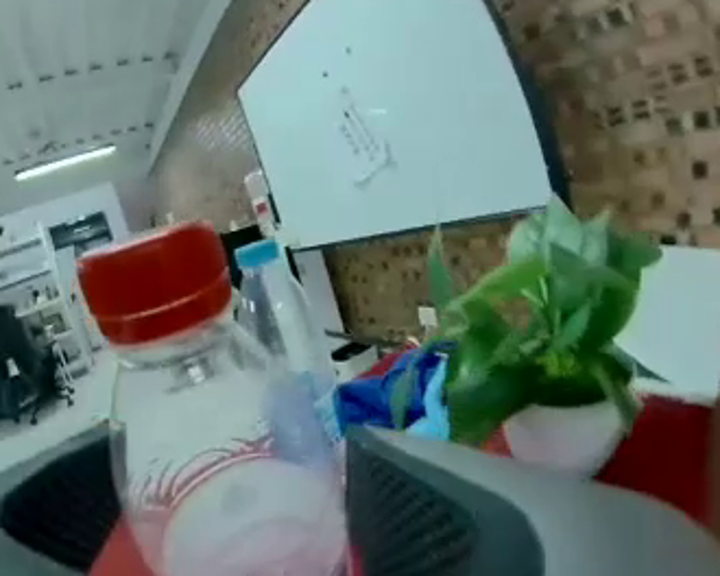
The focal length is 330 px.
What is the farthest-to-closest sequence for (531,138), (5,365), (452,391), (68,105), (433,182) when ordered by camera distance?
(68,105) → (5,365) → (433,182) → (531,138) → (452,391)

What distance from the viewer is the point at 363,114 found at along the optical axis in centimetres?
106.1

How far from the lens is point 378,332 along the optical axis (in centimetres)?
194.1

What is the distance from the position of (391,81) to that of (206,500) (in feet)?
3.665

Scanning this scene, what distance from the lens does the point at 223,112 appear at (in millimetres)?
2206

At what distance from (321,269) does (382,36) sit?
50.51 inches

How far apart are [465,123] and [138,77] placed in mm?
3322

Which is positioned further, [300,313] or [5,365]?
[5,365]

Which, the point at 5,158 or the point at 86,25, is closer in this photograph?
the point at 86,25

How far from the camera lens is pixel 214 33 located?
1.850 meters

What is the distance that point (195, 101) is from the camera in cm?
243.6

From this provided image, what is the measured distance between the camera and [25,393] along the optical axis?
2.089 meters

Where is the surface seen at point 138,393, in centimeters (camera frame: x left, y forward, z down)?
(5.2, 6.7, 2.8)

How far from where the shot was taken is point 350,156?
1.174 metres

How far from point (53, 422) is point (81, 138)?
3416mm

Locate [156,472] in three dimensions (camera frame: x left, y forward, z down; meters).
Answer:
(0.046, 0.065, 0.047)

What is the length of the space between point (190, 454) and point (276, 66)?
60.46 inches

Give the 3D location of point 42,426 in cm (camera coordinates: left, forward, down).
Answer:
(257.6, 184.5, 131.7)

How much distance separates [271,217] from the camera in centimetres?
178.3

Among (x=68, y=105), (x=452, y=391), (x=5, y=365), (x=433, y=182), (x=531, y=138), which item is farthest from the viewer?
(x=68, y=105)

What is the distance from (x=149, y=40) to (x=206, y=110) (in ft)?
2.820

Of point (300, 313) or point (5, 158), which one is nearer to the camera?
point (300, 313)

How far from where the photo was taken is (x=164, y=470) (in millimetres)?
65
